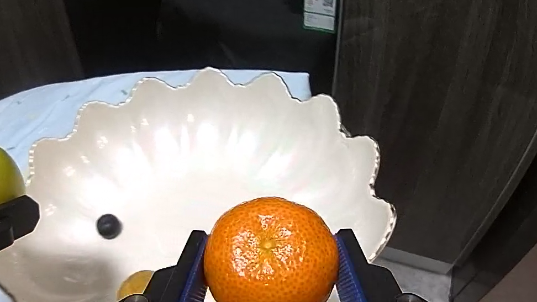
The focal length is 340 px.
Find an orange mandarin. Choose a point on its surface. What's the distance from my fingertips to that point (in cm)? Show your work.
Where the fingertips would meet: pixel (273, 242), depth ≈ 12.9 cm
Orange mandarin: pixel (270, 261), depth ≈ 9.4 cm
Ahead = object depth − fingertip depth = 9.4 − 12.9 = -3.5 cm
Right of the fingertips ≈ -0.1 cm
Down from the fingertips ≈ -0.4 cm
Distance = √(ahead² + right² + down²) = √((-3.5)² + (-0.1)² + (-0.4)²) = 3.5 cm
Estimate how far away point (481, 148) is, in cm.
44.0
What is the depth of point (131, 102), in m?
0.31
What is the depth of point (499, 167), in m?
0.44
